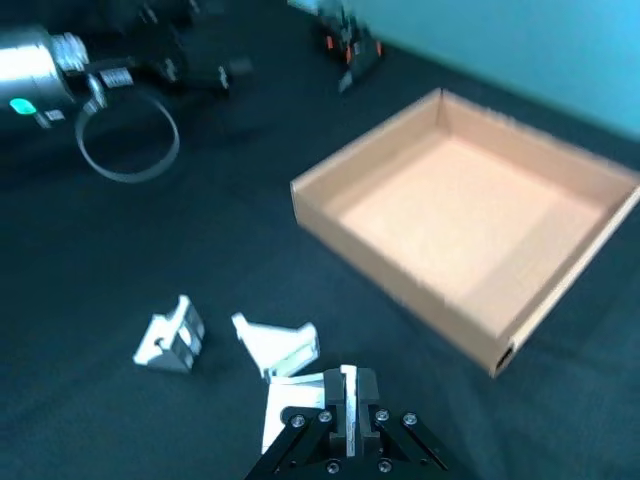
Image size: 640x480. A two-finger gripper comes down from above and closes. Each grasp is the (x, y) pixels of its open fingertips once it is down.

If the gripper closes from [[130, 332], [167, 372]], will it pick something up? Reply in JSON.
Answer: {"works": false, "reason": "finger_hits_object"}

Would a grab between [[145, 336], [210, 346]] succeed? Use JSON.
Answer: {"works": true}

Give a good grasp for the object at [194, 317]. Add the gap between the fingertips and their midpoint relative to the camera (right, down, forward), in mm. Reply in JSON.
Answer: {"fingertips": [[137, 330], [221, 348]], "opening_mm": 64, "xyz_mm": [-96, 67, 268]}

